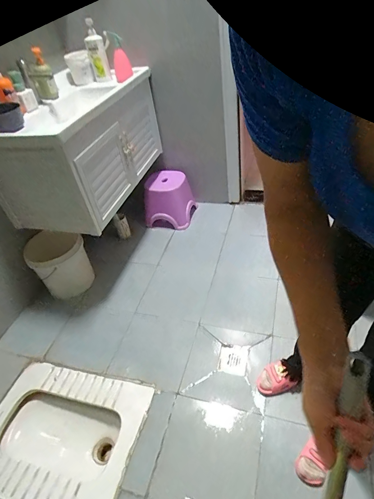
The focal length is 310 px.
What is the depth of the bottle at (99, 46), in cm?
156.9
